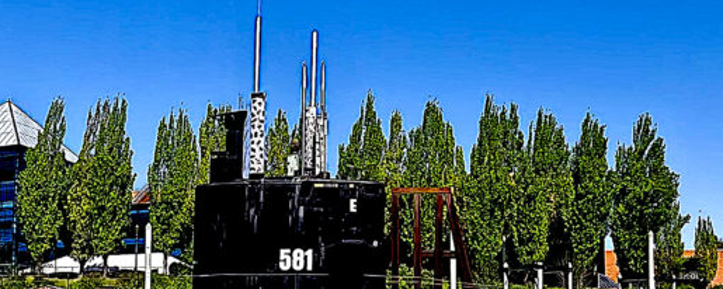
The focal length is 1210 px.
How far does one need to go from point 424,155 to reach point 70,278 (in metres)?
19.3

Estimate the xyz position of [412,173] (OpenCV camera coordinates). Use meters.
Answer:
(2.51, 1.45, 61.80)

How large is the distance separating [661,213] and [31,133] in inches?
1531

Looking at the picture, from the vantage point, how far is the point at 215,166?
2756 centimetres

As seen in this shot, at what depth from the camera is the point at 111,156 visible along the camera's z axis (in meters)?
62.5

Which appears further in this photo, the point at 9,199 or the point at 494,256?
the point at 9,199

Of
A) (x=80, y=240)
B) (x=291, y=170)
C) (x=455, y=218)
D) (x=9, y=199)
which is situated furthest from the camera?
(x=9, y=199)

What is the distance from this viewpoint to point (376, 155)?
6205cm

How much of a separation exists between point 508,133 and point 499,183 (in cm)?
322

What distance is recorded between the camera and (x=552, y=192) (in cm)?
6158

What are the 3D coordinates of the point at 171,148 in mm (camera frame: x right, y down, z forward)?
(-10047, 185, 63844)

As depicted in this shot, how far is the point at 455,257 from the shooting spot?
35.7m

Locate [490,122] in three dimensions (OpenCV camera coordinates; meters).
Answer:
(6.57, -1.11, 63.37)

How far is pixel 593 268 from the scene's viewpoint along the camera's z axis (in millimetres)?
64705

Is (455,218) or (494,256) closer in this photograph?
(455,218)

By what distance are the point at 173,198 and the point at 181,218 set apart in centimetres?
116

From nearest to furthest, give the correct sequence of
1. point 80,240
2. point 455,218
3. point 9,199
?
1. point 455,218
2. point 80,240
3. point 9,199

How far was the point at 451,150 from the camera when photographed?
62629 millimetres

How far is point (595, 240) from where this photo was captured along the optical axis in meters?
60.7

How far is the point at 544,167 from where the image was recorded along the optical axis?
62.0m

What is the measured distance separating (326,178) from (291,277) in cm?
235

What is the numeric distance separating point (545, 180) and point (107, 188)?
72.3 ft
